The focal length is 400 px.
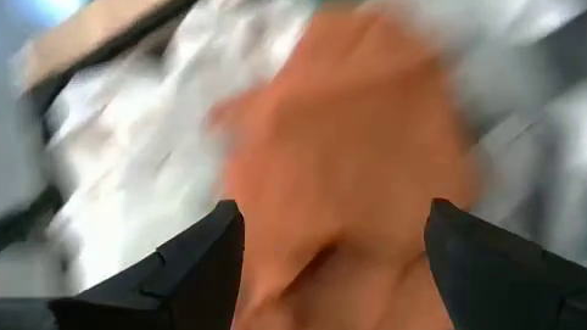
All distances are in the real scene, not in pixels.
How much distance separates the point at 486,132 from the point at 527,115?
34 millimetres

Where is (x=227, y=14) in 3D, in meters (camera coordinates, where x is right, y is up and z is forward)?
(-0.076, 0.174, 0.448)

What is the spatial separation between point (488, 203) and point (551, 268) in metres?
0.271

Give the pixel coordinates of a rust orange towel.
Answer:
(355, 161)

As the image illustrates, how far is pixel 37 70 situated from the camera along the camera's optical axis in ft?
1.836

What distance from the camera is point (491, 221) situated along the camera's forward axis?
12.19 inches

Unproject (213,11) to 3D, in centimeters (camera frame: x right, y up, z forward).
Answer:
(-9.3, 17.8, 45.2)

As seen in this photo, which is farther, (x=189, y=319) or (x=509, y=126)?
(x=509, y=126)

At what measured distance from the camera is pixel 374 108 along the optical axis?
220 millimetres

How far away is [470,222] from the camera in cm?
8.8

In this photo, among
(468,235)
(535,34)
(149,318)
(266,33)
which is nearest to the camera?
(149,318)

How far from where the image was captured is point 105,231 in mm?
356

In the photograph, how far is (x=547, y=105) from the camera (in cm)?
31.3

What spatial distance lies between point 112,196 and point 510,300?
14.03 inches

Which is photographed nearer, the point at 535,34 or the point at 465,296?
the point at 465,296

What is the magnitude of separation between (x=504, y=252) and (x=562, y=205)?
275 millimetres

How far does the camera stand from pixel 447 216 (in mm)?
92

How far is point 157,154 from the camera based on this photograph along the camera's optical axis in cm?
35.7
